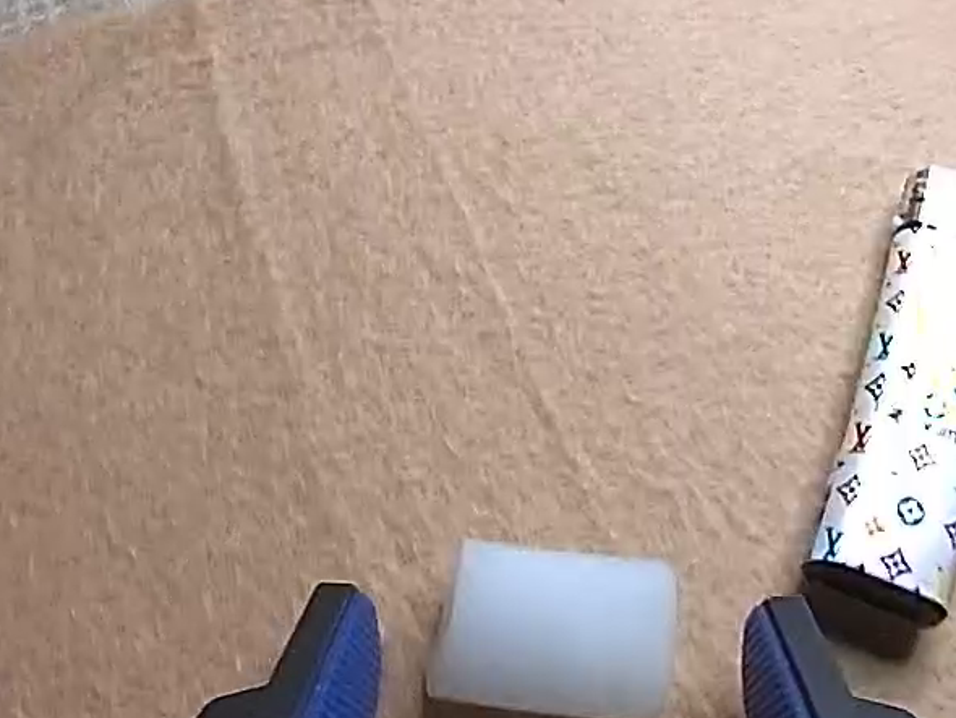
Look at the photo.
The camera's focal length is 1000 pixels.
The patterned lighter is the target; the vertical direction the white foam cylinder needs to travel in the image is up.
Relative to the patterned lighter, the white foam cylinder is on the left in the image.
